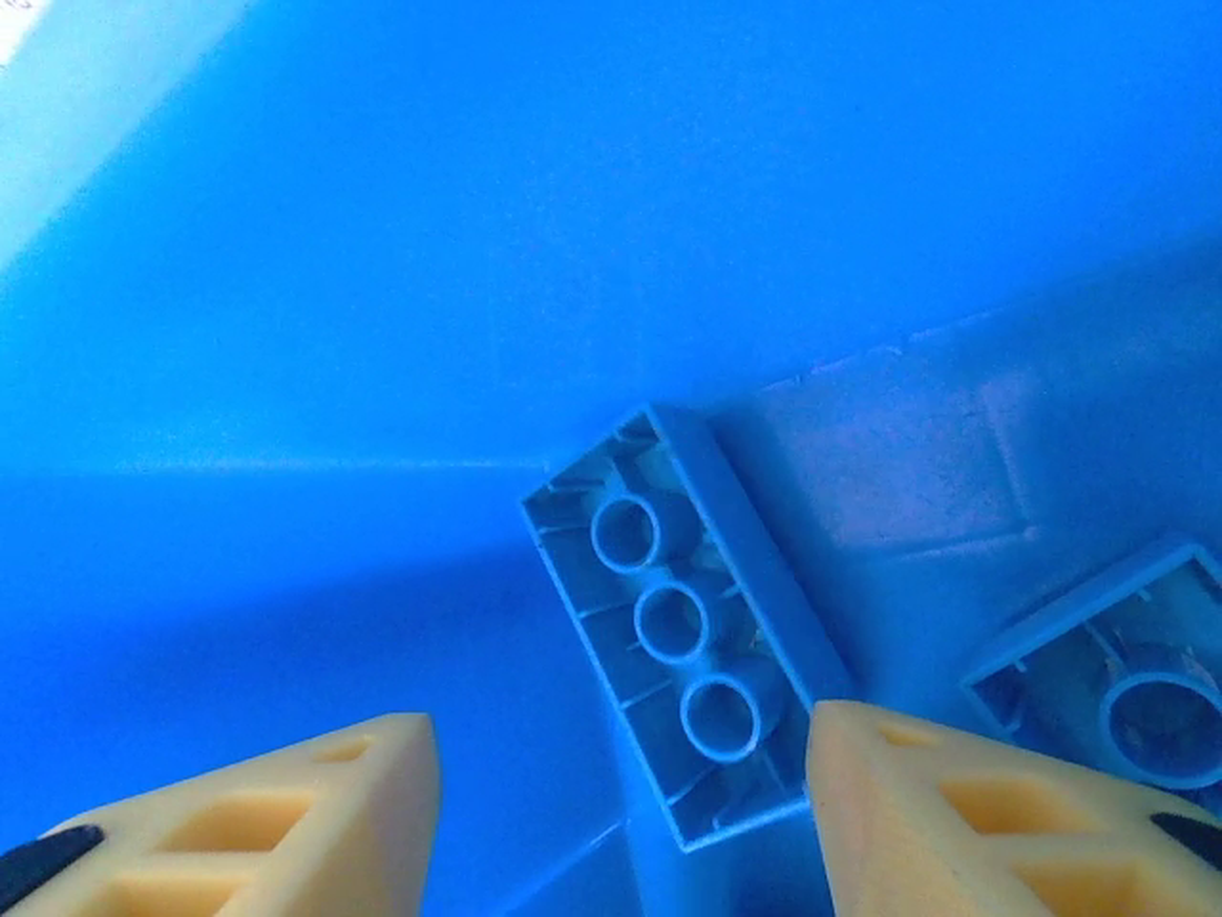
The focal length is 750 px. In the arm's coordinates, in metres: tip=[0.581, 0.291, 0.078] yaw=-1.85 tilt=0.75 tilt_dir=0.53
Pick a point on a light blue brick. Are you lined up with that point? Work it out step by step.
Light blue brick: at (678, 640)
Where the gripper would land if lowered vertically: (751, 677)
Error right in the image ≈ -0.013 m
Error up in the image ≈ 0.006 m
Image right, in the arm's axes = (cos(yaw), sin(yaw)) = (cos(-1.85), sin(-1.85)) = (-0.276, -0.961)
Image up, in the arm's axes = (-sin(yaw), cos(yaw)) = (0.961, -0.276)
Move = error right × image right + error up × image up = -0.013 × (-0.276, -0.961) + 0.006 × (0.961, -0.276) = (0.009, 0.011) m
New position = tip + move = (0.581, 0.291) + (0.009, 0.011) = (0.590, 0.302) m
Distance to move = √(0.009² + 0.011²) = 0.014 m
Lined up (within 0.02 m)? 0.014 < 0.02, so yes
